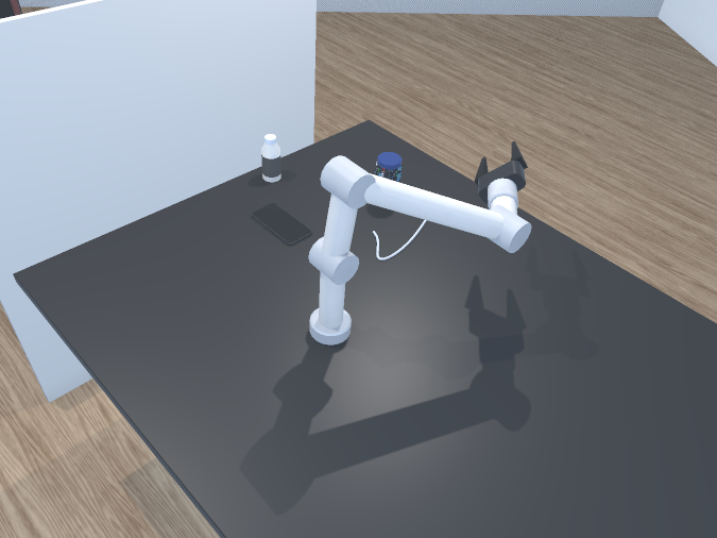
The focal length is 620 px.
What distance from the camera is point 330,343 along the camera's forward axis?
1.267 metres

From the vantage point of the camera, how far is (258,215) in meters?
1.555

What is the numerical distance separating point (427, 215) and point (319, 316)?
31.8 centimetres

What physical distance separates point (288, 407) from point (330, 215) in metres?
0.366

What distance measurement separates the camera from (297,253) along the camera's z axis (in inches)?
58.00

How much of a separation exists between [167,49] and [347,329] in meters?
0.920

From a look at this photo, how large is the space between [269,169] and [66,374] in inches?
38.67

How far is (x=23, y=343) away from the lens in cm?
181.4

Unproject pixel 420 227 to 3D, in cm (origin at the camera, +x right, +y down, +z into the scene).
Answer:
(15.5, -10.5, 156.8)

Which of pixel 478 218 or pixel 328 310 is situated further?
pixel 328 310

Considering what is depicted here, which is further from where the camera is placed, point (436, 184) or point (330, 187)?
point (436, 184)

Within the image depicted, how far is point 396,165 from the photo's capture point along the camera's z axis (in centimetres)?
154.6

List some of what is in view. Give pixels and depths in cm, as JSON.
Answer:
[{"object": "bottle", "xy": [271, 160], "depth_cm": 162.8}, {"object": "phone", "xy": [282, 223], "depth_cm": 153.7}]

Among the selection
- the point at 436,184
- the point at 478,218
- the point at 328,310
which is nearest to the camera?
the point at 478,218

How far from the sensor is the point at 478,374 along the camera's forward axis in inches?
48.94

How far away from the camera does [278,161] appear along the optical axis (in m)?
1.644

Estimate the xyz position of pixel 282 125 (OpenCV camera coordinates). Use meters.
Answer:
(-0.253, -0.473, 2.084)

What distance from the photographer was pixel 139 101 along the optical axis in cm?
166.7
